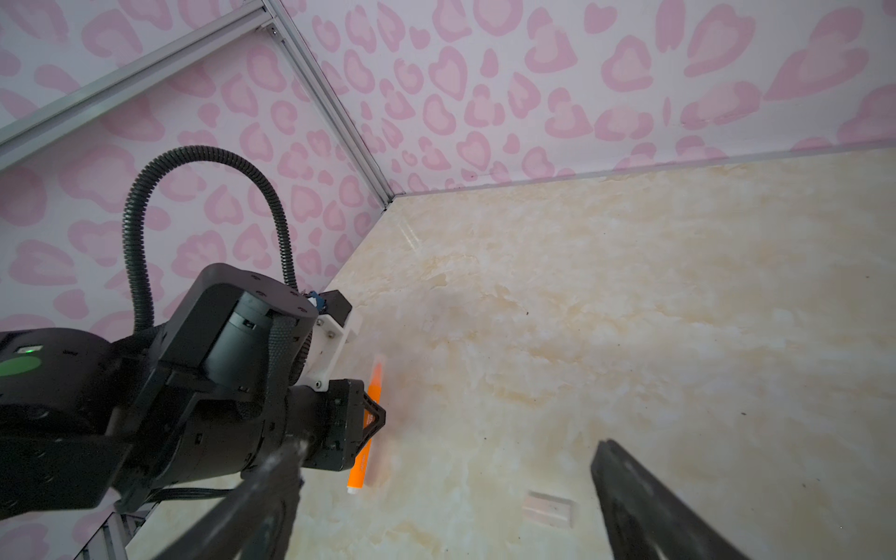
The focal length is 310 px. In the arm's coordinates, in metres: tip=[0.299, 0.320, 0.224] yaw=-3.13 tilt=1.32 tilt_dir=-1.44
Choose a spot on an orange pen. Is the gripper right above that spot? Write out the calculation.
Orange pen: at (353, 486)
Going straight down, the gripper lands: below the image
Error right in the image ≈ -0.195 m
Error up in the image ≈ 0.067 m
Image right, in the arm's axes = (cos(yaw), sin(yaw)) = (cos(-3.13), sin(-3.13)) = (-1.000, -0.012)
Image up, in the arm's axes = (-sin(yaw), cos(yaw)) = (0.012, -1.000)
Move = error right × image right + error up × image up = -0.195 × (-1.000, -0.012) + 0.067 × (0.012, -1.000) = (0.196, -0.065) m
New position = tip + move = (0.299, 0.320) + (0.196, -0.065) = (0.495, 0.255) m
Distance to move = √(0.196² + (-0.065)²) = 0.206 m
Lined up (within 0.02 m)? 0.206 ≥ 0.02, so no
